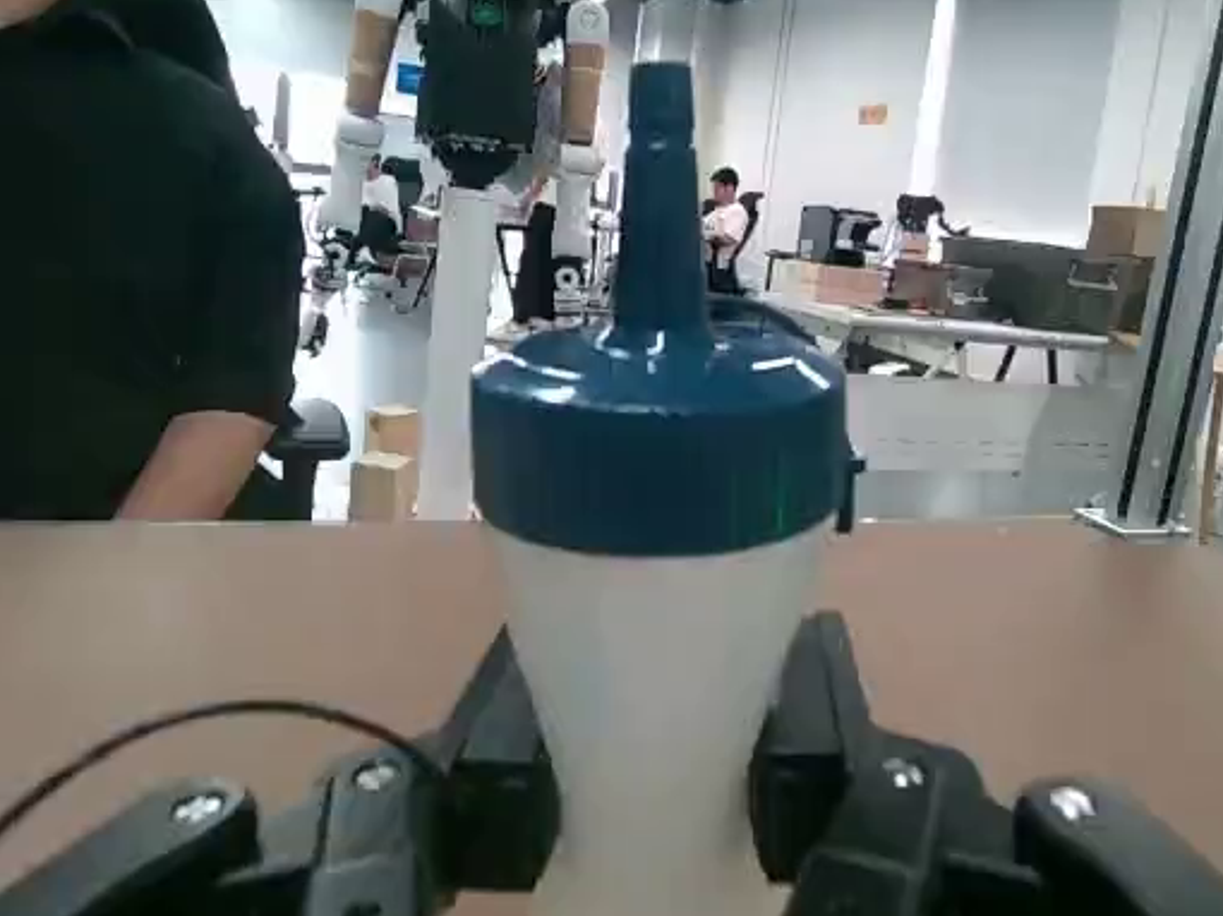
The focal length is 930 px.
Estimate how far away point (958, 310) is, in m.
2.487
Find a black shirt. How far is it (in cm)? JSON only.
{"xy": [130, 233], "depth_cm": 77.6}
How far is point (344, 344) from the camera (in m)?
4.707
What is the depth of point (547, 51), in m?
1.960
